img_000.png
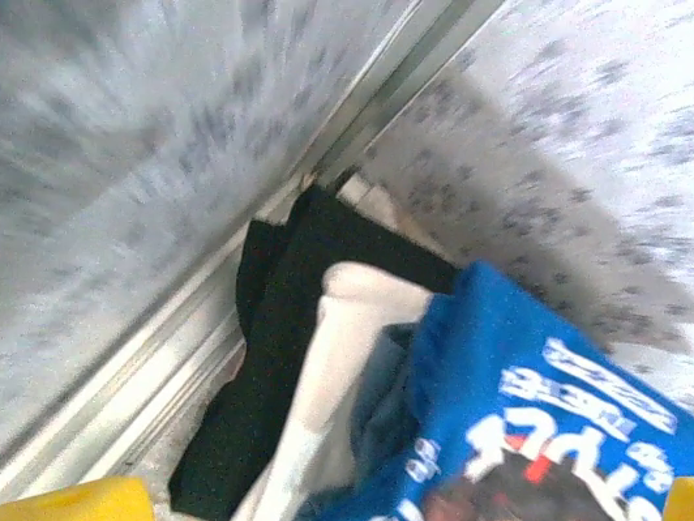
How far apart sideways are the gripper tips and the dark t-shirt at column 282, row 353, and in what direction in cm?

Left by 7.5 cm

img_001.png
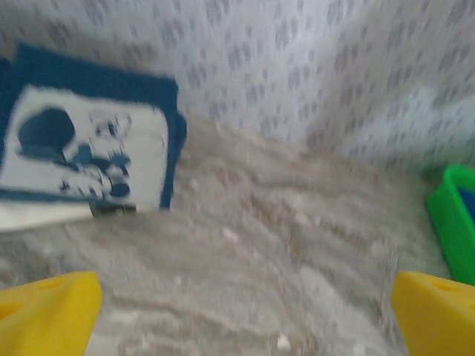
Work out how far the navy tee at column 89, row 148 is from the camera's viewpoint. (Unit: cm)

35.4 cm

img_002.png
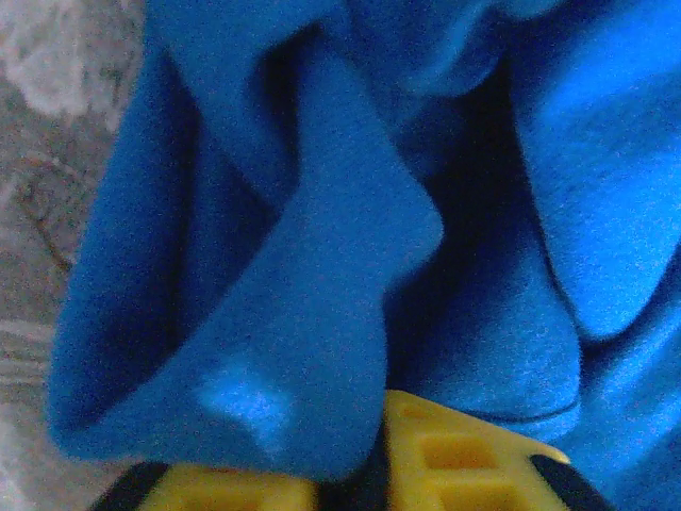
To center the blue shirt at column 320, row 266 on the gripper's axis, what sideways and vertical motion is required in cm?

Left by 0.4 cm and up by 4.8 cm

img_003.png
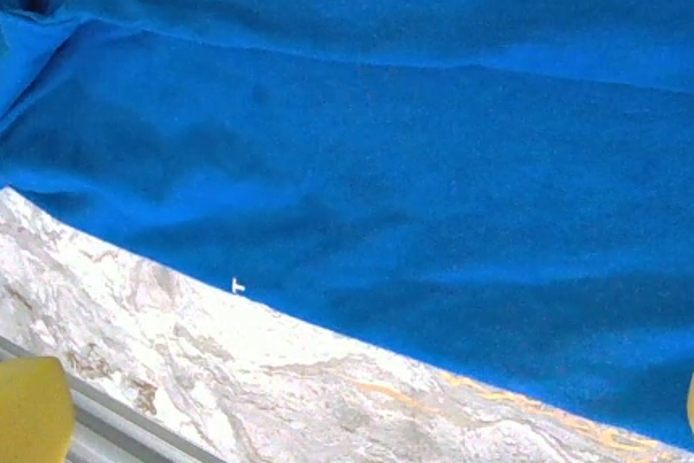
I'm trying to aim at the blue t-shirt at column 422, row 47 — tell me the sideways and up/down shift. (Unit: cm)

Right by 1.5 cm and up by 1.2 cm

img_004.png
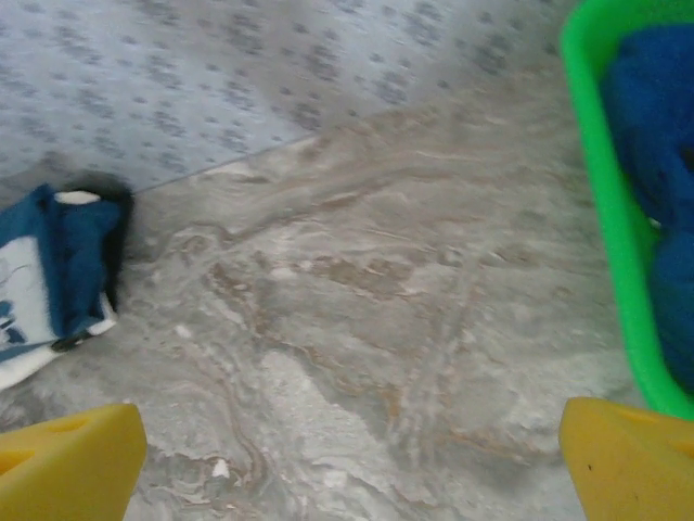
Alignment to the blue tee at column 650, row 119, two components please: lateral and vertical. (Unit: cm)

Right by 22.2 cm and up by 3.4 cm

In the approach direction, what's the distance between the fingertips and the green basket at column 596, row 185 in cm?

21.1 cm

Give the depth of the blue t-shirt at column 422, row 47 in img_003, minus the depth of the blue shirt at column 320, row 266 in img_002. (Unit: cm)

15.7 cm

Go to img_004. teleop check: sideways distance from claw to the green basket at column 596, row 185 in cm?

Right by 16.9 cm

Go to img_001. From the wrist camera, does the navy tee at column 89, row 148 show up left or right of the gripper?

Left

